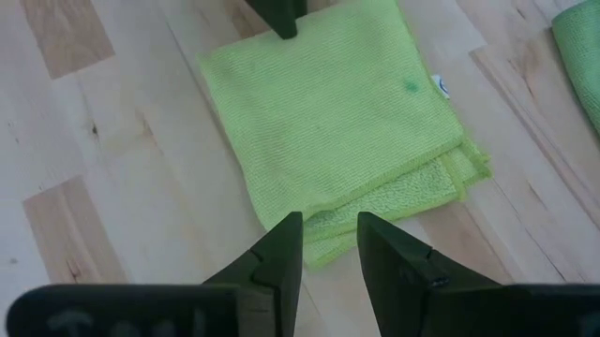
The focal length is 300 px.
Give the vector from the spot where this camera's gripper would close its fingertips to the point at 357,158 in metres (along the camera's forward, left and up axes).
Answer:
(0.091, -0.026, 0.026)

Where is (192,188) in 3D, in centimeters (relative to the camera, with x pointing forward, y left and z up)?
(19.9, 7.2, -1.2)

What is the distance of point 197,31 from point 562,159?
28.8 cm

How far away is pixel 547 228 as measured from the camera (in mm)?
210

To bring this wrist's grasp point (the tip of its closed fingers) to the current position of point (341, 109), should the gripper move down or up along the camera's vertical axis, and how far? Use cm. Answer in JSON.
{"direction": "up", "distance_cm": 6.1}

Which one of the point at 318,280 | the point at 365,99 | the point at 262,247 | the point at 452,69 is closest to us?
the point at 262,247

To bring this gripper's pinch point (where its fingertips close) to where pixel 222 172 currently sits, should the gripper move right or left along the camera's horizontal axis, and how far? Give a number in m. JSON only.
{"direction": "left", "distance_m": 0.063}

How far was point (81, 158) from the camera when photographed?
0.654ft

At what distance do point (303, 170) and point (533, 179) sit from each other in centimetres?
16.8

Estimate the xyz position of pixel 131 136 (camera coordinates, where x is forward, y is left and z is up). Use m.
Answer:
(0.205, 0.116, 0.023)

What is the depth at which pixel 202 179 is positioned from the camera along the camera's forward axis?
201mm

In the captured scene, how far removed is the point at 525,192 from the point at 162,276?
251 millimetres

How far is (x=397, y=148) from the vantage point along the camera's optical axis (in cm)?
20.3

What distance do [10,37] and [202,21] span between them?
0.135 meters

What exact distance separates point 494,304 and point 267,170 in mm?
165

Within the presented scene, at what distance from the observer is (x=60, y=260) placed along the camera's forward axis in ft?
0.602

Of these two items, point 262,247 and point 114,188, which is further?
point 114,188

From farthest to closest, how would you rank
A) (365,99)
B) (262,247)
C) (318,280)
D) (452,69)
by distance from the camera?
(452,69), (365,99), (318,280), (262,247)

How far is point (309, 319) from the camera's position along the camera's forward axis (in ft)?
0.607

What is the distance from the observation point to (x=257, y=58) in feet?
0.698

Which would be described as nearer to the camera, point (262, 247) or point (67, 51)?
point (262, 247)

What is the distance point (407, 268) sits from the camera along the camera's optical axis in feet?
0.216

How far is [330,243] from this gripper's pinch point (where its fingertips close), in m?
0.090

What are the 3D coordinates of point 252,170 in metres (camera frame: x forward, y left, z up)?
(0.197, 0.032, 0.000)

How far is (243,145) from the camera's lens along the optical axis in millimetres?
201

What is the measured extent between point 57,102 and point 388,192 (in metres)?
0.234
